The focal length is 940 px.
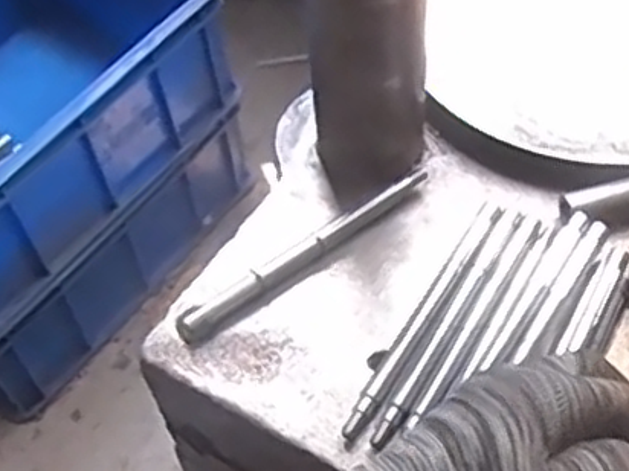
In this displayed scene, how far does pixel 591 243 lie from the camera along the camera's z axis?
1.637 feet

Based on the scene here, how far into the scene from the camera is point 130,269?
979mm

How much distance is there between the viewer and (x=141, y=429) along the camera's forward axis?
937 mm

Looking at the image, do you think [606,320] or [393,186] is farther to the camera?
[393,186]

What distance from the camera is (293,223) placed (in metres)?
0.54

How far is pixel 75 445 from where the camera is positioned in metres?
0.94

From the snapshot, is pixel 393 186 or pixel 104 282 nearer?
pixel 393 186

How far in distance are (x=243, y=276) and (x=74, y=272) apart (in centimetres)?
44.6

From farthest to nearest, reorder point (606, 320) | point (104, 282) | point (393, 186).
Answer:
point (104, 282) > point (393, 186) > point (606, 320)

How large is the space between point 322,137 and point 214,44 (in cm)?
41.7

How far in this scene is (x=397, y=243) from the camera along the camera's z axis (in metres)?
0.54

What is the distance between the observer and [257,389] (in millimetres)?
489

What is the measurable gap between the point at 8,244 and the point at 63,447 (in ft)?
0.75

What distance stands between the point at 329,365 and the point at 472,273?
3.66 inches

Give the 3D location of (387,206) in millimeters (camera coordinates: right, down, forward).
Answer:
(43, -16, 542)

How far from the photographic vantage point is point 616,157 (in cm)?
53.5

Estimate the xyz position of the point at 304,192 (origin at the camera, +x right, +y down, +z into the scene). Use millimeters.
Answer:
(-4, -24, 553)

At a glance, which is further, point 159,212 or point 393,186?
point 159,212

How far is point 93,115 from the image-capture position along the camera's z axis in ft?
2.78

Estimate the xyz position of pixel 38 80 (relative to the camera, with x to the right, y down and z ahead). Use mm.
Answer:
(-303, -169, 1107)

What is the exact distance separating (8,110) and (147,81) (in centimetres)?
27.2

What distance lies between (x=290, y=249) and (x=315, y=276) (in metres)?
0.02

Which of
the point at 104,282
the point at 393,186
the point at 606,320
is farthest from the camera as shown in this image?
the point at 104,282
